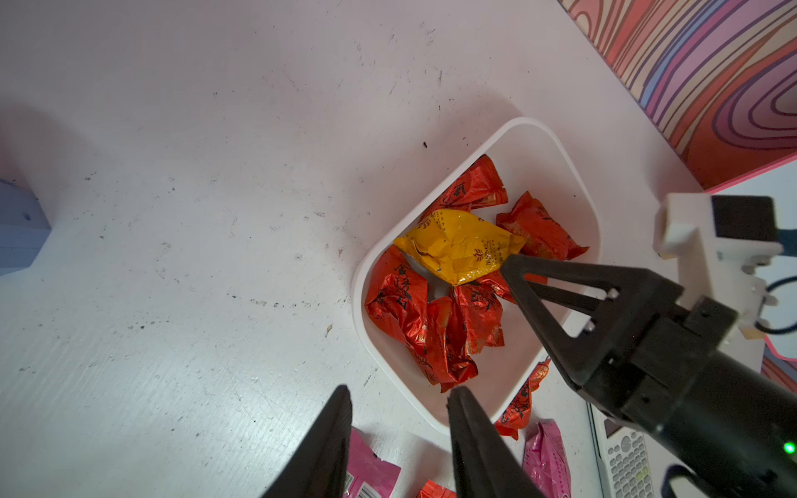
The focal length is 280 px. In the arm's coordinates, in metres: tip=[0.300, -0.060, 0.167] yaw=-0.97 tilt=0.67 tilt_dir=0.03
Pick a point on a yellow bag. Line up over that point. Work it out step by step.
Yellow bag: at (458, 244)
Spot straight below the gripper: (328, 322)
Offset right in the picture ~ 0.095 m
Offset up in the picture ~ 0.061 m
Picture right, in the arm's axes = (cos(yaw), sin(yaw)) = (cos(-0.97), sin(-0.97)) = (0.565, -0.825)
Picture up, in the arm's axes = (-sin(yaw), cos(yaw)) = (0.825, 0.565)
Move = offset right * picture right + offset up * picture up = 0.095 * (0.565, -0.825) + 0.061 * (0.825, 0.565) = (0.104, -0.044) m
Goal = tip + move = (0.300, -0.060) + (0.104, -0.044) = (0.404, -0.104) m
Distance to move = sqrt(0.104**2 + (-0.044)**2) = 0.113 m
Lined up already (within 0.02 m)? 0.113 >= 0.02, so no
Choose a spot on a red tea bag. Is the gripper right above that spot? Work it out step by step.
Red tea bag: at (480, 310)
Spot straight below the gripper: (328, 322)
Offset right in the picture ~ 0.119 m
Offset up in the picture ~ 0.009 m
Picture right, in the arm's axes = (cos(yaw), sin(yaw)) = (cos(-0.97), sin(-0.97)) = (0.565, -0.825)
Picture up, in the arm's axes = (-sin(yaw), cos(yaw)) = (0.825, 0.565)
Move = offset right * picture right + offset up * picture up = 0.119 * (0.565, -0.825) + 0.009 * (0.825, 0.565) = (0.075, -0.093) m
Goal = tip + move = (0.300, -0.060) + (0.075, -0.093) = (0.375, -0.153) m
Distance to move = sqrt(0.075**2 + (-0.093)**2) = 0.119 m
Lined up (within 0.02 m)? 0.119 >= 0.02, so no
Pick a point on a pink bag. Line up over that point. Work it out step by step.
Pink bag: at (546, 467)
Spot straight below the gripper: (328, 322)
Offset right in the picture ~ 0.213 m
Offset up in the picture ~ -0.146 m
Picture right, in the arm's axes = (cos(yaw), sin(yaw)) = (cos(-0.97), sin(-0.97)) = (0.565, -0.825)
Picture up, in the arm's axes = (-sin(yaw), cos(yaw)) = (0.825, 0.565)
Move = offset right * picture right + offset up * picture up = 0.213 * (0.565, -0.825) + (-0.146) * (0.825, 0.565) = (0.000, -0.258) m
Goal = tip + move = (0.300, -0.060) + (0.000, -0.258) = (0.300, -0.318) m
Distance to move = sqrt(0.000**2 + (-0.258)**2) = 0.258 m
Lined up already (within 0.02 m)? 0.258 >= 0.02, so no
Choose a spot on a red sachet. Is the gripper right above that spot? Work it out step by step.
Red sachet: at (529, 222)
Spot straight below the gripper: (328, 322)
Offset right in the picture ~ 0.191 m
Offset up in the picture ~ 0.085 m
Picture right, in the arm's axes = (cos(yaw), sin(yaw)) = (cos(-0.97), sin(-0.97)) = (0.565, -0.825)
Picture up, in the arm's axes = (-sin(yaw), cos(yaw)) = (0.825, 0.565)
Move = offset right * picture right + offset up * picture up = 0.191 * (0.565, -0.825) + 0.085 * (0.825, 0.565) = (0.178, -0.110) m
Goal = tip + move = (0.300, -0.060) + (0.178, -0.110) = (0.478, -0.170) m
Distance to move = sqrt(0.178**2 + (-0.110)**2) = 0.209 m
Lined up (within 0.02 m)? 0.209 >= 0.02, so no
